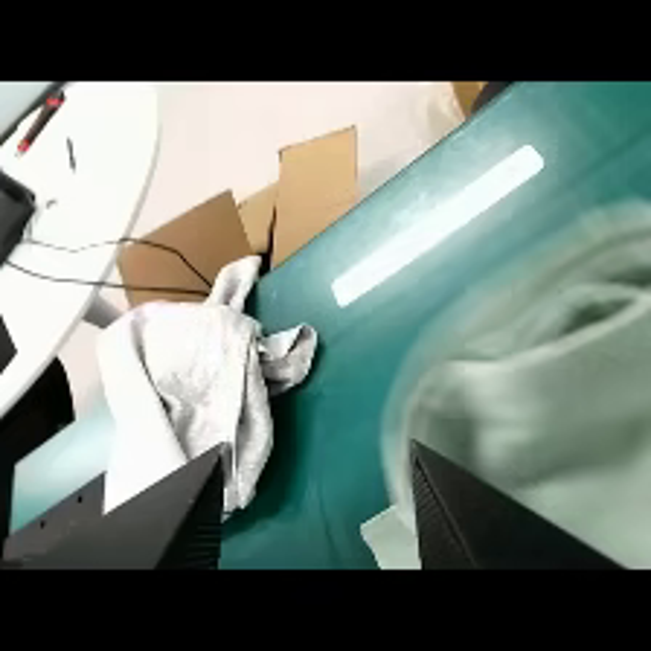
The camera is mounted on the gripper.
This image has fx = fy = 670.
Compare the point at x=559, y=486 with the point at x=562, y=286: which one is closer to the camera?
That would be the point at x=559, y=486.

depth from camera for the point at x=417, y=425
Answer in millimetres.
Depth: 423 millimetres.

Where along the depth axis is the point at x=408, y=242, counting from the camera (millimetres)?
I'd say 503 millimetres.

does the point at x=568, y=193 exceed 1000 millimetres in distance from the camera
True or false?
False.

If you measured from the camera, would the point at x=559, y=353 or the point at x=437, y=321 be closer?
The point at x=559, y=353, by the look of it.

